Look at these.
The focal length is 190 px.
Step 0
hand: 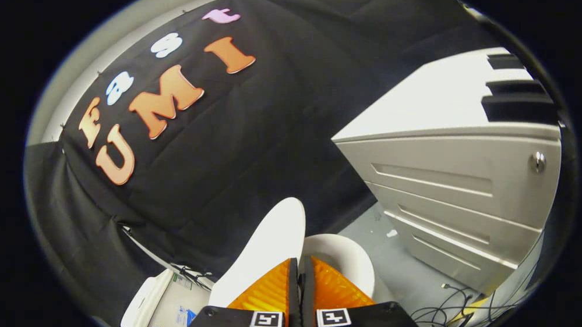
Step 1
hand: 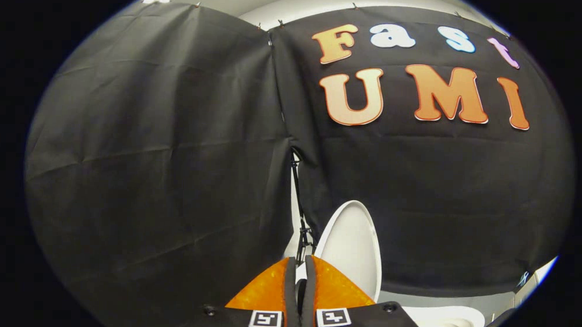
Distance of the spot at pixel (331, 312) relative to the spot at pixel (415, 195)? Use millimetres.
Straight line: 951 mm.
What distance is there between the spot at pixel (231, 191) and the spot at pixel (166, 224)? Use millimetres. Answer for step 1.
Approximately 345 mm.
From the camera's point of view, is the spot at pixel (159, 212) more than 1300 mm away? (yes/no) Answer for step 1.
no
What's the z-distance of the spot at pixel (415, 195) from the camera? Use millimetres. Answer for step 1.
792 mm.
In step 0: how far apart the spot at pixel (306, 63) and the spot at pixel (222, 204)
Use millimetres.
~977 mm
